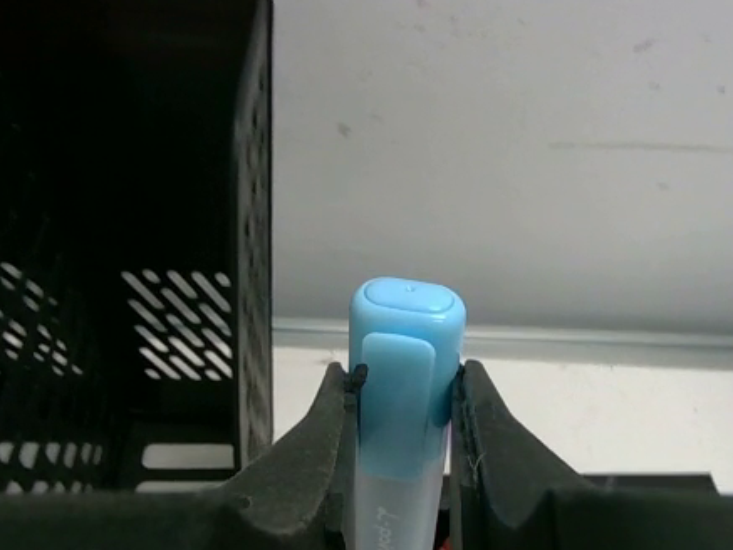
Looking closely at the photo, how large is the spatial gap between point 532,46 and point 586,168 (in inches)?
3.83

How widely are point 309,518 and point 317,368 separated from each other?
37.0cm

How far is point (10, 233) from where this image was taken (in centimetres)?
22.6

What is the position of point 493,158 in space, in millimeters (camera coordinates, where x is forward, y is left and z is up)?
(415, -81, 74)

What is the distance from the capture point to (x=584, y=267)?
1.575ft

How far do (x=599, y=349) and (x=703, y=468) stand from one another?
11.4 cm

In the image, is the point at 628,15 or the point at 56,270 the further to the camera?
the point at 628,15

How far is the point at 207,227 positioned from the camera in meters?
0.282

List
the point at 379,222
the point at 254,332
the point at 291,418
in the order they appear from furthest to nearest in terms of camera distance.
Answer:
the point at 379,222 > the point at 291,418 > the point at 254,332

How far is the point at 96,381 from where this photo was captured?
329 mm

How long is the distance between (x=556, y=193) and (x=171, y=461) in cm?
29.1

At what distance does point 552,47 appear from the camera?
362 millimetres

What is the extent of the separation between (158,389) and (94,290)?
0.080 meters

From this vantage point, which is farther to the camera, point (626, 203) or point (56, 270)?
point (626, 203)

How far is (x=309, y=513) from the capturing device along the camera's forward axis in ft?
0.245

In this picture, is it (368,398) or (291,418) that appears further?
(291,418)

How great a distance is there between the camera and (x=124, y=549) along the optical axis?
36 millimetres

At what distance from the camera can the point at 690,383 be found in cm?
46.2

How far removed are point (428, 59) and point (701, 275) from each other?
280 mm

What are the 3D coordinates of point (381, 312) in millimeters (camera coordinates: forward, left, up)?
(131, -3, -7)

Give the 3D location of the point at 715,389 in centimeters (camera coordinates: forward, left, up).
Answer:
(46.0, -25.3, -8.3)

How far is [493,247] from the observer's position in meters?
0.466

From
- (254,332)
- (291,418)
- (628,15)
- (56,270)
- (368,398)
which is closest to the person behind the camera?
(368,398)
